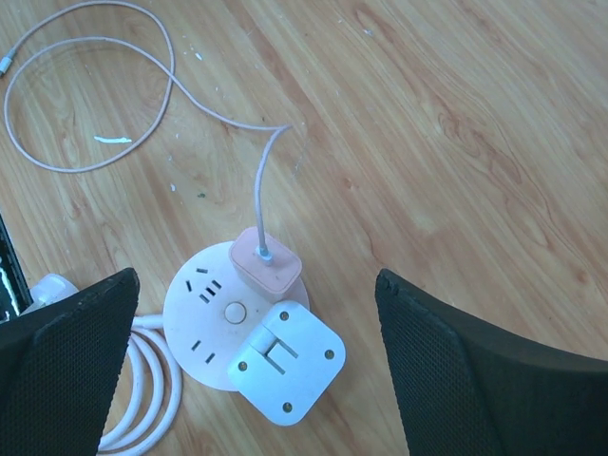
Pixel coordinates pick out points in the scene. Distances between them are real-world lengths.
**Question:** how far between point (118, 211) and point (4, 73)
**Answer:** 18.3 centimeters

**Question:** how far between point (62, 427) and point (264, 237)
**Answer:** 14.3 centimeters

**Question:** how far between point (549, 59) and point (98, 104)
**Answer:** 39.0 centimeters

**Question:** How far does point (62, 427) lie from the point of view of this shot?
**Answer:** 9.1 centimeters

**Question:** Tell me the distance from the viewpoint to point (118, 211).
**Answer:** 32.0 centimeters

**Question:** In this image, which is closer: point (264, 237) or point (219, 203)?
**Answer:** point (264, 237)

